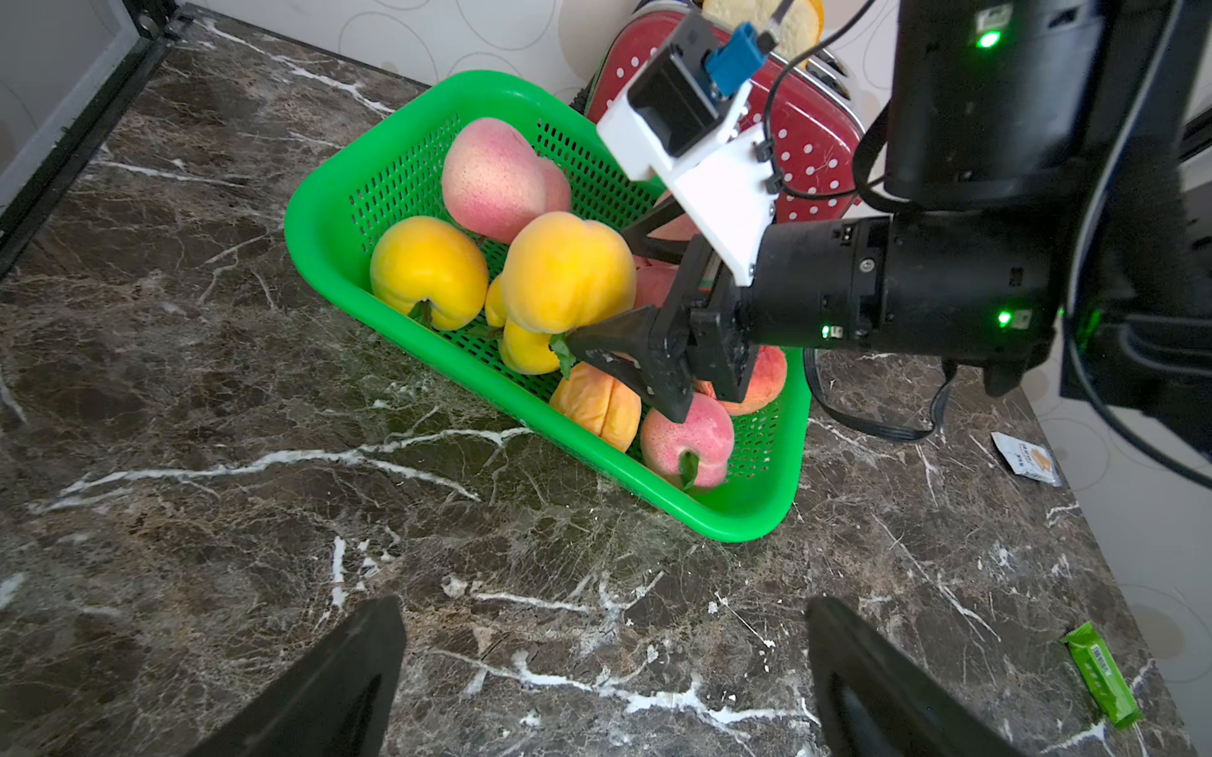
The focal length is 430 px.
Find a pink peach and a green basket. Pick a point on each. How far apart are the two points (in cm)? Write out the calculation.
Pink peach: at (502, 185), depth ≈ 29.3 cm
Green basket: at (376, 185), depth ≈ 30.3 cm
Gap across the image ≈ 9.2 cm
Depth gap = 30.3 - 29.3 = 1.0 cm
Straight-line distance = √(gap across the image² + depth gap²) = √(9.2² + 1.0²) = 9.3 cm
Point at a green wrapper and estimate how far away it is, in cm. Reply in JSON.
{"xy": [1087, 648], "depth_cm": 45.5}
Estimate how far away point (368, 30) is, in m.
0.456
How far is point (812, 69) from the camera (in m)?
0.366
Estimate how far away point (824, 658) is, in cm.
8.9
